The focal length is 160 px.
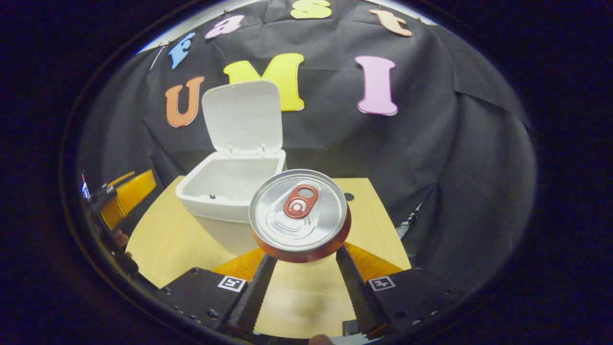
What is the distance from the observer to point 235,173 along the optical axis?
1.250ft

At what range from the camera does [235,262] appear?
92 mm

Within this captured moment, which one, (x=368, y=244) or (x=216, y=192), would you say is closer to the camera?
(x=216, y=192)

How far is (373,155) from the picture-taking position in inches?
24.73

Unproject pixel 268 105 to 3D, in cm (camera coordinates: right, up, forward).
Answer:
(-8.2, 17.0, 27.5)

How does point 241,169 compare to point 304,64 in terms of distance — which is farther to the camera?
point 304,64

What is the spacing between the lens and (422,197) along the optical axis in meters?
0.694

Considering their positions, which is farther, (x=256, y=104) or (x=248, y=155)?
(x=248, y=155)

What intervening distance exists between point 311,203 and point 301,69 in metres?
0.600

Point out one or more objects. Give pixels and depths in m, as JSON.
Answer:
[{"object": "red pop can", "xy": [300, 214], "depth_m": 0.097}, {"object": "white garbage bin", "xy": [225, 189], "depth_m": 0.389}]

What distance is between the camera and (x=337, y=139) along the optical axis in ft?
1.945

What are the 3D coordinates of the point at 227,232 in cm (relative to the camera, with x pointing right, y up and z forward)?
(-16.8, -12.7, 26.8)

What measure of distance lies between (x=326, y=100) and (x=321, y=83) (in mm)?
84

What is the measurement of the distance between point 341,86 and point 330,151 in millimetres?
311

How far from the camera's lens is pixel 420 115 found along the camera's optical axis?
46.5cm

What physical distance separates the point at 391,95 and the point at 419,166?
1.329 ft

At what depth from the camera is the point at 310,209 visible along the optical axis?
99 mm

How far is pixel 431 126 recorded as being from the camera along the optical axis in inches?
18.82
